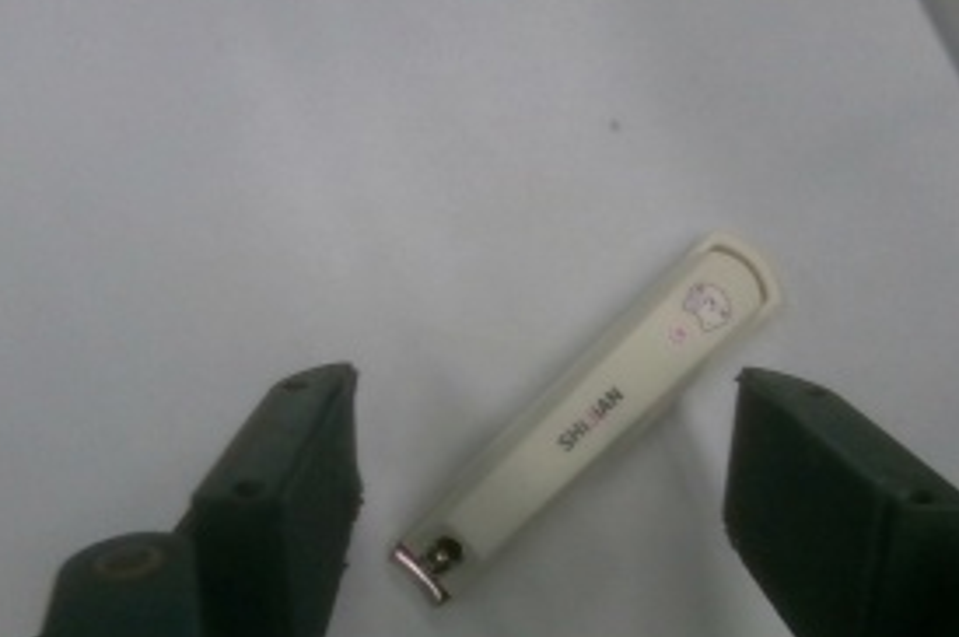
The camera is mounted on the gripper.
To grasp the slim white nail clipper @ [715, 295], what opening width is needed? (Unit: cm) Just the number.
1.2
Let me know the length of the slim white nail clipper @ [715, 295]. (Unit: cm) Just the number.
7.2
the depth at the slim white nail clipper @ [715, 295]? (Unit: cm) Just the number.
11.6
